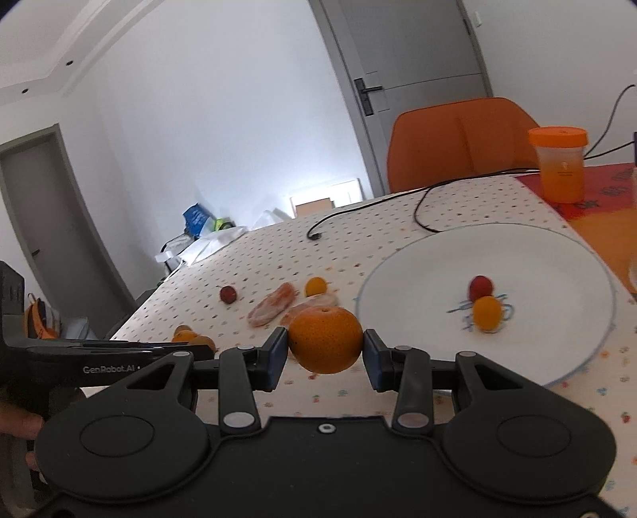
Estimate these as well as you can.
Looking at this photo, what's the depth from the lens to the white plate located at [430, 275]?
about 27.1 centimetres
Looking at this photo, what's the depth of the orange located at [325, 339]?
about 12.0 centimetres
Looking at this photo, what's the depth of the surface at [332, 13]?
about 128.0 centimetres
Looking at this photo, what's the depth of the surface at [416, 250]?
about 28.4 centimetres
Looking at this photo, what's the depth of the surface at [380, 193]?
about 178.5 centimetres
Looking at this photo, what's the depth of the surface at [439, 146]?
about 70.6 centimetres
